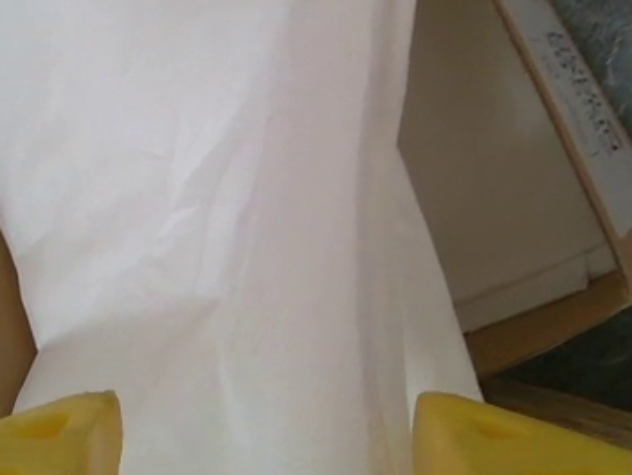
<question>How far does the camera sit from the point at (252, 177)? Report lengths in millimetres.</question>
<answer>About 181 millimetres.</answer>
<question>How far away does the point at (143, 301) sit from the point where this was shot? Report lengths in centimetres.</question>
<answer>Looks like 21.6 centimetres.</answer>
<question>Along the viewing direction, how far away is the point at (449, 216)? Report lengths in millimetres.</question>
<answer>Approximately 176 millimetres.</answer>
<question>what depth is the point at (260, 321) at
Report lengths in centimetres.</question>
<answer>Close to 16.6 centimetres.</answer>
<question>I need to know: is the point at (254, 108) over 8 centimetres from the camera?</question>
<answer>Yes.</answer>
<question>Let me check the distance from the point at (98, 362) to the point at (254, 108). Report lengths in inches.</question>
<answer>Approximately 3.9 inches.</answer>
